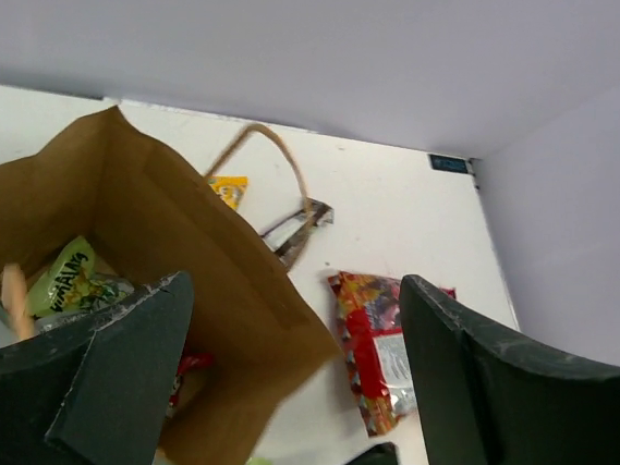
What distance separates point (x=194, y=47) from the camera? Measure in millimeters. It's 498 millimeters away.
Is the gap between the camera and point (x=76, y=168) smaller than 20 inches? yes
